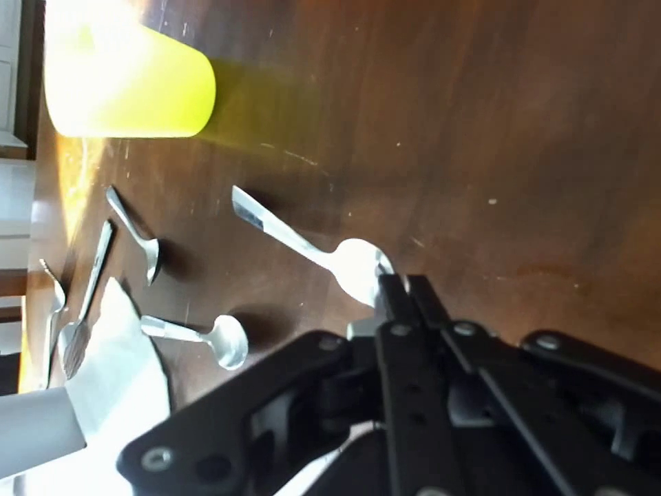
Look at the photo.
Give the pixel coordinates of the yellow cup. [142, 90]
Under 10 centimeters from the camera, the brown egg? No brown egg in view.
